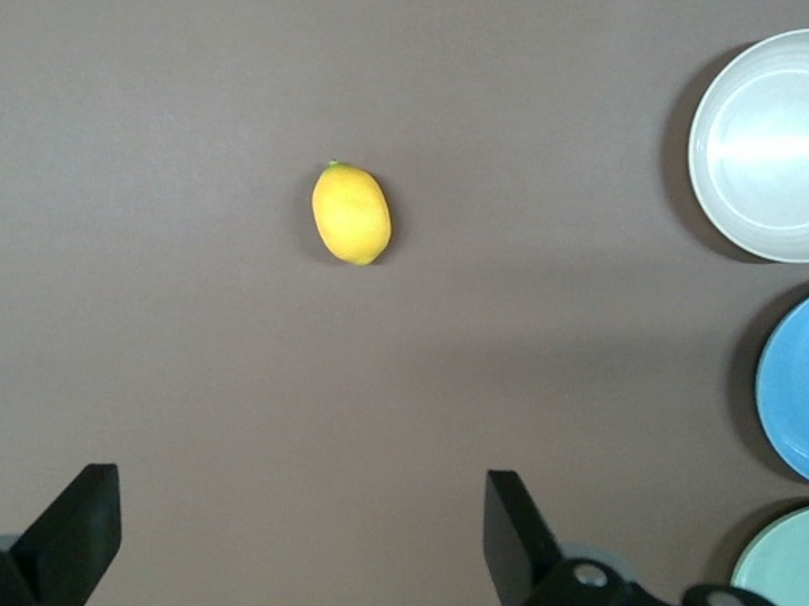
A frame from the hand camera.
- Measure the width of the lemon at x=349, y=203 from the image. [meters] Use a full sentence.
- Width-wise, the lemon at x=349, y=203 comes in at 0.060 m.
- What is the distance between the lemon at x=349, y=203 and the plate at x=769, y=138, measured point to point (meters)? Use a full sentence.
- Measured in 3D, the distance from the lemon at x=349, y=203 to the plate at x=769, y=138 is 0.375 m.
- What does the lemon at x=349, y=203 measure lengthwise (meters)? Use a full sentence.
- The longest side of the lemon at x=349, y=203 is approximately 0.089 m.
